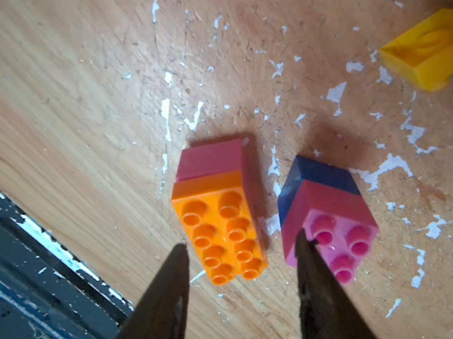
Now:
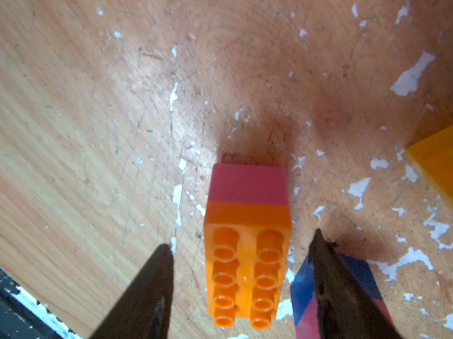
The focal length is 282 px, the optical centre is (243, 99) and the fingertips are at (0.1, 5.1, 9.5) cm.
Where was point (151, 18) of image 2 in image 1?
out of view
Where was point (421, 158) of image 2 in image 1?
[391, 51]
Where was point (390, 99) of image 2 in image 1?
out of view
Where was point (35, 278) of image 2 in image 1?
[38, 203]
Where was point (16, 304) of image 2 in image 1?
[22, 233]
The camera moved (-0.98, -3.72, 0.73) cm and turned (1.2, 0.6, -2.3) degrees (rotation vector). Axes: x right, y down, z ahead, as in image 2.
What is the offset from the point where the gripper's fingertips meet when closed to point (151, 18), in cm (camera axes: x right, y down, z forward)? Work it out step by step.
Match in image 1: out of view, so can't triangulate
Depth: about 11.1 cm
Right of the camera: about -3.6 cm
Down from the camera: about -3.0 cm
Offset = (right, down, depth) - fingertips = (-3.6, -3.0, 11.1) - (0.1, 5.1, 9.5) = (-3.7, -8.1, 1.6) cm
Between the fingers? no
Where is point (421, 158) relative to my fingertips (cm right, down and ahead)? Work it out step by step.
Match in image 1: (391, 51)
Lens distortion: small
Corrected for the turn = (391, 51) rotated by (-1.2, -0.6, 2.3) degrees = (388, 63)
Shift in y = 63 - 158 = -95 px
Pixels from centre = 63 - 99 = -36 px
Depth = (focal length * move down - pixels from centre * move ahead) / shift = (282 * (-3.72) - (-36) * 0.73) / (-95) = (-1049.04 - (-26.28)) / (-95) = -1022.76 / (-95) = 10.8 cm
Right of the camera = (x - centre x) * depth / focal length = (421 - 243) * 10.8 / 282 = 6.8 cm
Down from the camera = (y - centre y) * depth / focal length = (158 - 99) * 10.8 / 282 = 2.3 cm
Offset = (right, down, depth) - fingertips = (6.8, 2.3, 10.8) - (0.1, 5.1, 9.5) = (6.7, -2.8, 1.3) cm
Between the fingers? no
